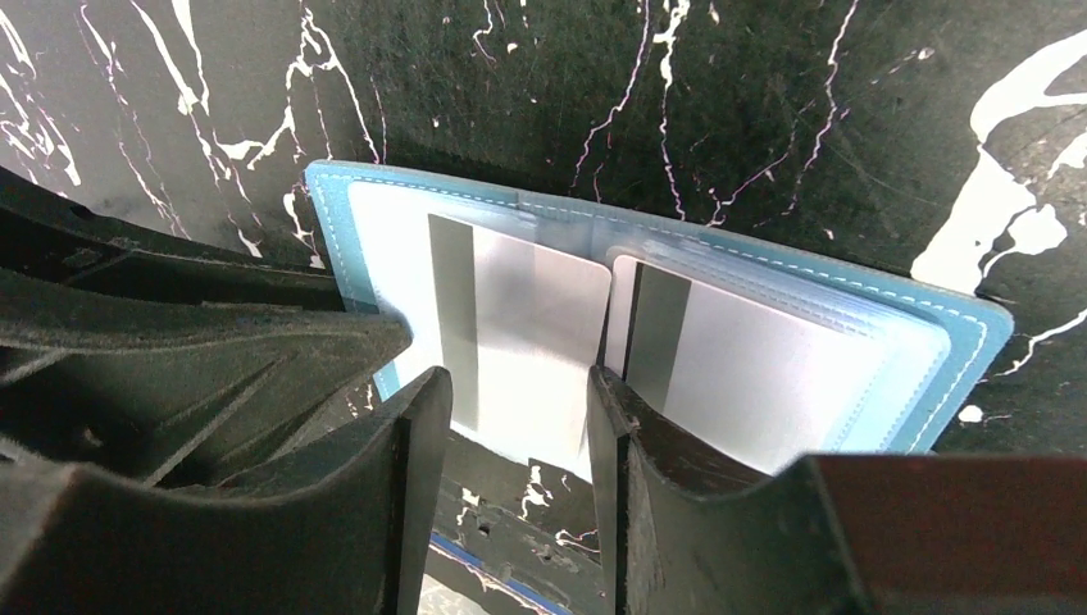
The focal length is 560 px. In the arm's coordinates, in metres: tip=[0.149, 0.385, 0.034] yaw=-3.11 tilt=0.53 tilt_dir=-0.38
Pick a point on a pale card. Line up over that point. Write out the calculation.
Pale card: pixel (532, 309)
Where the gripper would land: (534, 353)
Error right in the picture ≈ 0.000 m
Error up in the picture ≈ 0.016 m
Picture right, in the arm's axes = (cos(yaw), sin(yaw)) = (cos(-3.11), sin(-3.11)) = (-1.000, -0.032)
Picture up, in the arm's axes = (-sin(yaw), cos(yaw)) = (0.032, -1.000)
Move = error right · picture right + error up · picture up = 0.000 · (-1.000, -0.032) + 0.016 · (0.032, -1.000) = (0.001, -0.016) m
Goal = tip + move = (0.149, 0.385) + (0.001, -0.016) = (0.150, 0.369) m
Distance to move = √(0.001² + (-0.016)²) = 0.016 m
Lined up before moving (within 0.02 m)? 0.016 < 0.02, so yes
